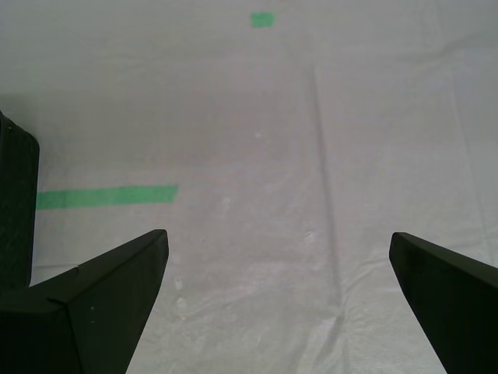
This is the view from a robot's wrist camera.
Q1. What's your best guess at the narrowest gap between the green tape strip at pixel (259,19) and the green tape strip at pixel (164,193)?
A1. about 0.215 m

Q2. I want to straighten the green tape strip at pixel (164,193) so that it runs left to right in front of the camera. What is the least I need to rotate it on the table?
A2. about 4°

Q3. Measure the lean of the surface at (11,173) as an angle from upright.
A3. about 3°

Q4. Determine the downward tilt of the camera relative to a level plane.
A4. about 78°

